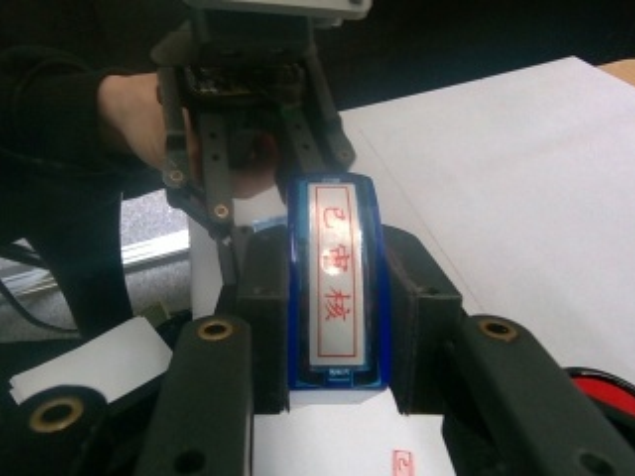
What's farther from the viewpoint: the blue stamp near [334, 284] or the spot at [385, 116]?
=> the spot at [385, 116]
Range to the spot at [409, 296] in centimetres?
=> 7.4 centimetres
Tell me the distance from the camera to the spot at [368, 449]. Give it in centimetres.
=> 24.3 centimetres
